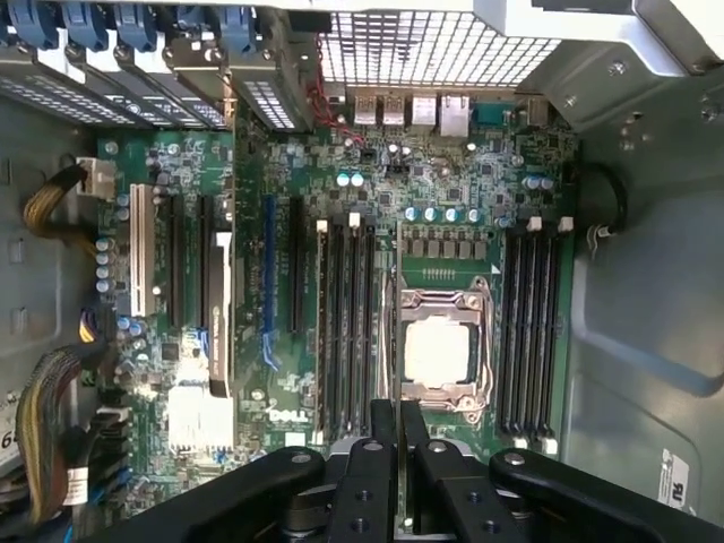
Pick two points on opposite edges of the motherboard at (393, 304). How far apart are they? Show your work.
Physical span ≈ 30.7 cm
Edge pixels: (116, 319), (569, 295)
Apparent span = sqrt((569 - 116)^2 + (319 - 295)^2) = 454 px
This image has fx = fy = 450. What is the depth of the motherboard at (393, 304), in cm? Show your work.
Depth = focal length * physical span / apparent span = 450 * 30.7 / 454 = 30.4 cm
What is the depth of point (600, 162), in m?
0.272
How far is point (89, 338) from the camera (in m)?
0.266
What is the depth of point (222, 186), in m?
0.298
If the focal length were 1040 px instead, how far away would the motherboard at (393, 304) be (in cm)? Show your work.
Depth = focal length * physical span / apparent span = 1040 * 30.7 / 454 = 70.3 cm
